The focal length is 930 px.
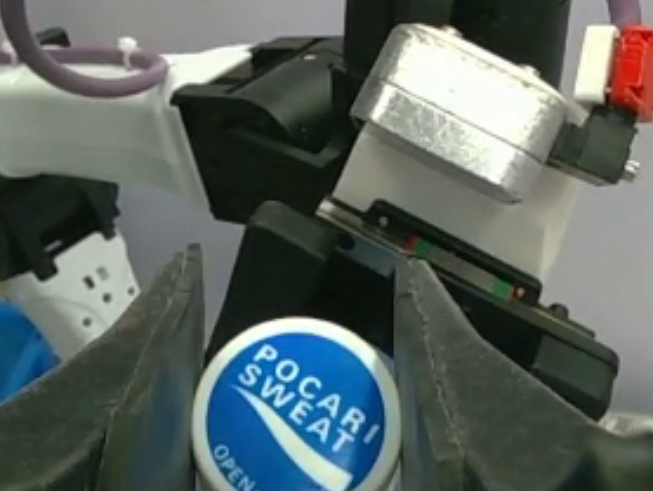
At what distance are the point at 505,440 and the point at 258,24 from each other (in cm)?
65.5

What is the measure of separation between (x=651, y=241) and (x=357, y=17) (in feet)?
1.773

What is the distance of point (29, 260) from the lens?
1.716 feet

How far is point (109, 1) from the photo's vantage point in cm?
71.5

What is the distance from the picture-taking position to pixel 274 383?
0.130 metres

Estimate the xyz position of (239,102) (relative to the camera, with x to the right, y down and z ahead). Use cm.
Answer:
(-3.2, -5.3, 34.1)

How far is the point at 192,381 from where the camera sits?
13.2 centimetres

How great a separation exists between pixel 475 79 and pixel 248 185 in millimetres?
173

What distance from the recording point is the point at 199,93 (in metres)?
0.360

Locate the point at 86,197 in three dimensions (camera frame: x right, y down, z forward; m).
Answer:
(-0.140, -0.029, 0.544)

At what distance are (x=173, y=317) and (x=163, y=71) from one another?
29.0 centimetres

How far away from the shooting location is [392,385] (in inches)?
5.16

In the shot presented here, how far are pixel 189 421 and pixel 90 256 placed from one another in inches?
17.32

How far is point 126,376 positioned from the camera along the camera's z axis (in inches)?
3.94

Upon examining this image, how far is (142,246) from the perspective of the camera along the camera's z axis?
0.866 meters

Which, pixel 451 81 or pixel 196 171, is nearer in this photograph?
pixel 451 81

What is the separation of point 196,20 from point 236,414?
626 mm

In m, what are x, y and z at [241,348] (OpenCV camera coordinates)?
(-0.012, 0.014, 0.132)

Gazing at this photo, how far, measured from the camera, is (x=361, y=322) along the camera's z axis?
251 millimetres
